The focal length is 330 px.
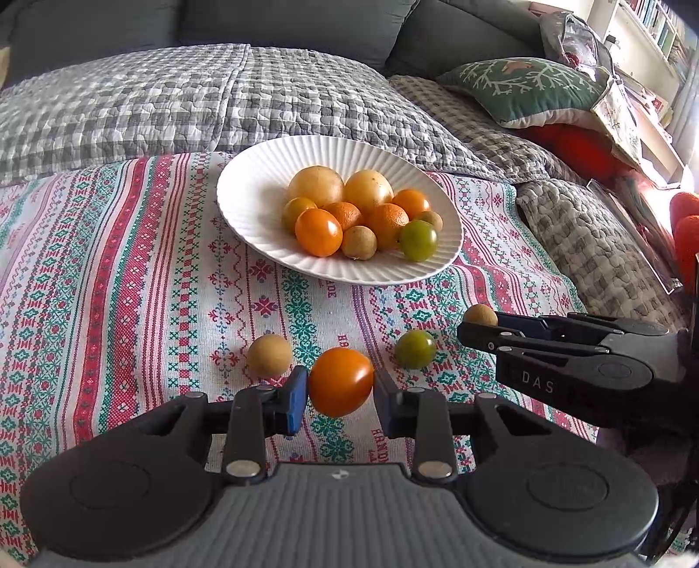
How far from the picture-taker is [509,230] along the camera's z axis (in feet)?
1.212

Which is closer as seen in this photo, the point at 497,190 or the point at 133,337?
the point at 133,337

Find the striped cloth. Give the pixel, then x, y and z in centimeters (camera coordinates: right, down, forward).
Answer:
[131, 284], at (-14.7, -1.0, 19.6)

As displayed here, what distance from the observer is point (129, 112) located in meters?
0.272

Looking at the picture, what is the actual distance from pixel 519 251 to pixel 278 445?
33.5 cm

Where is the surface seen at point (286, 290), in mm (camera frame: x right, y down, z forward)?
(-39, -6, 234)

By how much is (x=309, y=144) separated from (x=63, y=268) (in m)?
0.269

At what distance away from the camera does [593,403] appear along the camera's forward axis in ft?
0.335

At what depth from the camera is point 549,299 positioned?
295mm

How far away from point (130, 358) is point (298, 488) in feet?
0.539

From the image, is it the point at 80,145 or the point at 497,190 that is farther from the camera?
the point at 497,190

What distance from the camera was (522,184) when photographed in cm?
41.1

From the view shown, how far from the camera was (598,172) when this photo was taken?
1.525 ft

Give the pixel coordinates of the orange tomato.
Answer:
[341, 381]

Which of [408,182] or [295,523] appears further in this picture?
[408,182]

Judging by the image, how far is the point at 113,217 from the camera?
0.767 feet

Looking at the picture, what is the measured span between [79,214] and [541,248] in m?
0.529

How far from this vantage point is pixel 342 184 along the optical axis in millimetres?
265

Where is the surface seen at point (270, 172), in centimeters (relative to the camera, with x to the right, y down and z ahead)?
(-6.6, -11.8, 28.6)
